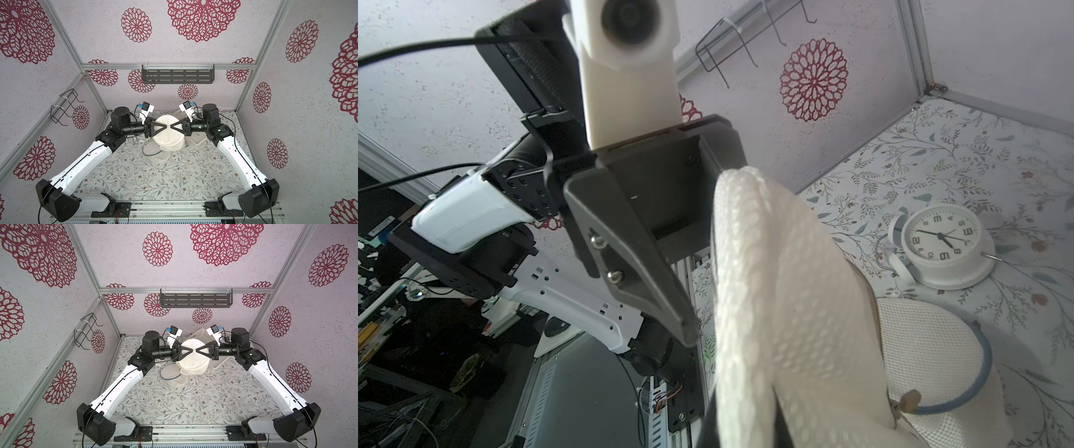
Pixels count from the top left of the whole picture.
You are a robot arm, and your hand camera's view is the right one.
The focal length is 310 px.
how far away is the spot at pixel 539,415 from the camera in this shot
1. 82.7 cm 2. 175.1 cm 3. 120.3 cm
1
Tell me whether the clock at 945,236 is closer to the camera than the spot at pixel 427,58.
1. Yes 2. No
1
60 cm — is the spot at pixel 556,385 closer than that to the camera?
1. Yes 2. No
2
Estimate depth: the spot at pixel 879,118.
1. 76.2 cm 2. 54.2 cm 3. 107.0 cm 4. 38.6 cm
1
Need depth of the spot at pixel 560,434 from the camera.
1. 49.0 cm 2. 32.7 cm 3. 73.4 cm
3
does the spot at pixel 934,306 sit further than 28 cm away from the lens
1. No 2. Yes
2
